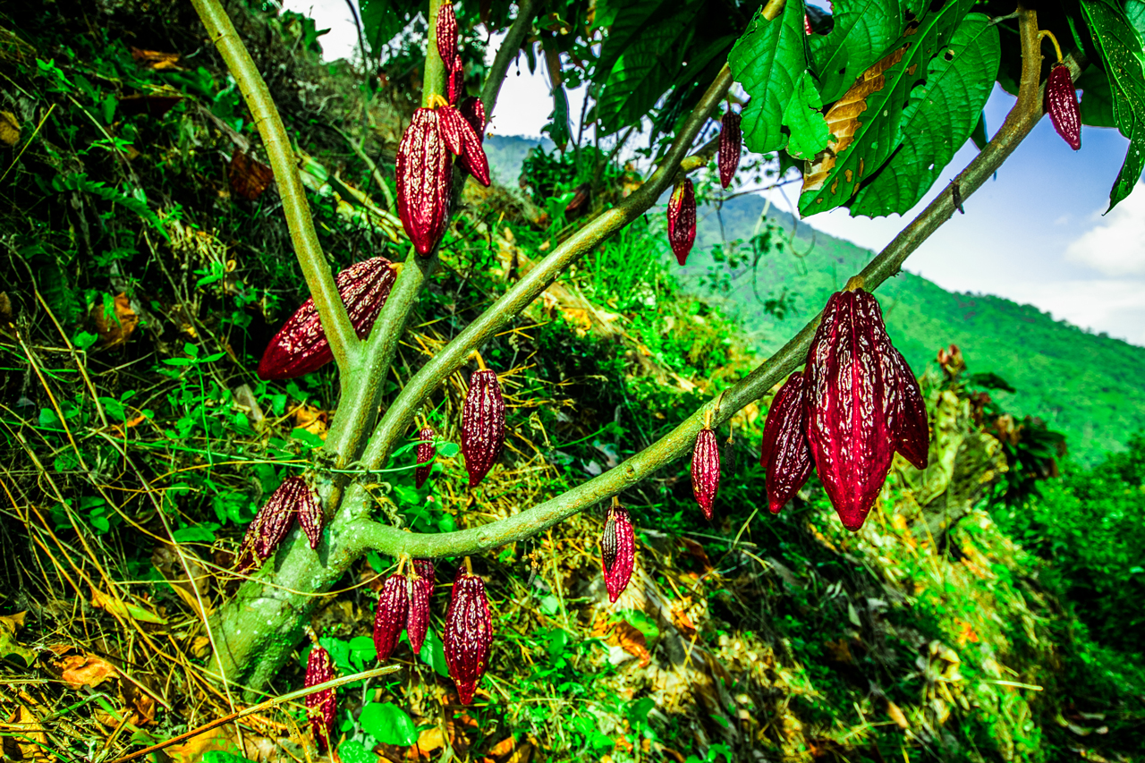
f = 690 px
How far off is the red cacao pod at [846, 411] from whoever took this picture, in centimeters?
roughly 50.1 centimeters

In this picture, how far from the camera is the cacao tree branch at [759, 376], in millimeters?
roughly 574 millimeters

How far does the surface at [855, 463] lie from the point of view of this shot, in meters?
roughly 0.496 meters

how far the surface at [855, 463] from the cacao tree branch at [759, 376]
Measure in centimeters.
roughly 11.2 centimeters

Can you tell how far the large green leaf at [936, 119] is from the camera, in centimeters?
roughly 53.0 centimeters

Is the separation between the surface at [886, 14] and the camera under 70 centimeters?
yep

